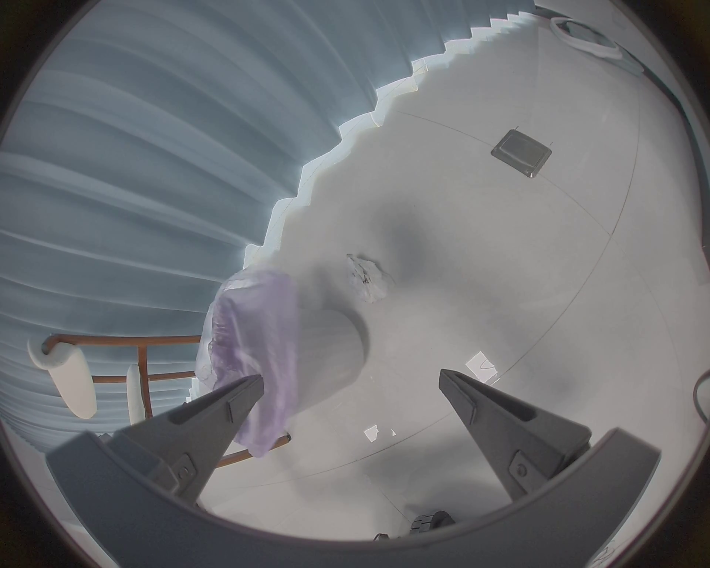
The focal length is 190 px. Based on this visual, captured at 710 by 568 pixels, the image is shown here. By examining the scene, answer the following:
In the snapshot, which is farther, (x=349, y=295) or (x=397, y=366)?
(x=349, y=295)

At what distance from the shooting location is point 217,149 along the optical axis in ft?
1.205

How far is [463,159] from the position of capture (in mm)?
372

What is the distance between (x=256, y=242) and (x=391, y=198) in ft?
1.601

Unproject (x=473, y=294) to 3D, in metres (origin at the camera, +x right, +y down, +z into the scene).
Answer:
(0.234, 0.021, 0.336)

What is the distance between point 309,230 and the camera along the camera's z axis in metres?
0.591

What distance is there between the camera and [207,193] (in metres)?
0.454

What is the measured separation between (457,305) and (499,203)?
0.235 m

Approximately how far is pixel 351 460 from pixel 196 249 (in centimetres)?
82.2

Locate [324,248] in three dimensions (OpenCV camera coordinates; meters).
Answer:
(-0.086, -0.103, 0.546)

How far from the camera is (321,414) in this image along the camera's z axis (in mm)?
472

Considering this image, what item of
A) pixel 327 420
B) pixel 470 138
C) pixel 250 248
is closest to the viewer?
pixel 470 138

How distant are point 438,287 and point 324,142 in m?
0.557

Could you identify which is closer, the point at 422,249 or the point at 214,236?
the point at 422,249

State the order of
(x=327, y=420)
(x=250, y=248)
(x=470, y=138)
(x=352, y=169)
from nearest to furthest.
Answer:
(x=470, y=138) < (x=327, y=420) < (x=352, y=169) < (x=250, y=248)

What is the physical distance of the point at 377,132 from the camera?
0.516 metres

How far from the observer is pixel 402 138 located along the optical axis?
18.31 inches

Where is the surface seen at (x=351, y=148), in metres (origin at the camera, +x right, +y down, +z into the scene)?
(-0.007, -0.454, 0.559)

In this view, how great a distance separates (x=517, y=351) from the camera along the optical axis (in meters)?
0.275

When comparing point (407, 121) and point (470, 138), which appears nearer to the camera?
point (470, 138)

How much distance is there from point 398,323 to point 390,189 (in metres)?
0.337

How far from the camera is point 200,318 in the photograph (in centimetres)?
74.5

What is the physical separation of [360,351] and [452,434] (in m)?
0.273
